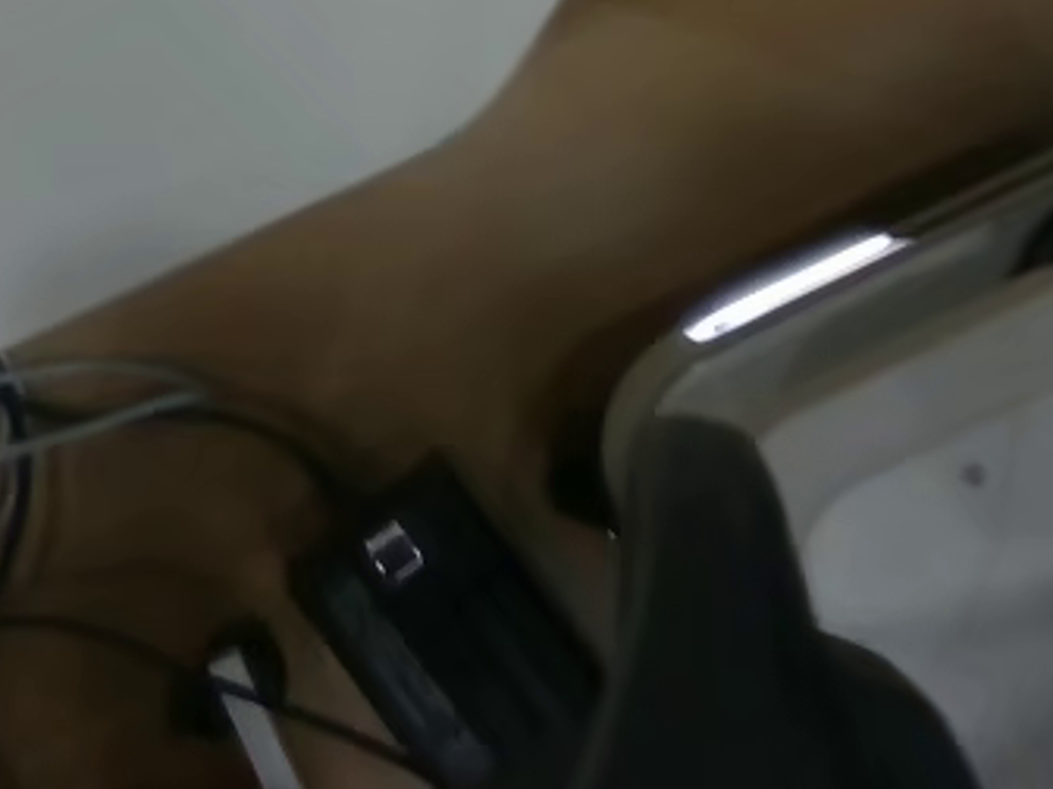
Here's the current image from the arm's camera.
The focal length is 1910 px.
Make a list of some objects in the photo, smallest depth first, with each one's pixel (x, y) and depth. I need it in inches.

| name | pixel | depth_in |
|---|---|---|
| black electronic device | [449, 637] | 47.7 |
| black cable | [327, 480] | 49.8 |

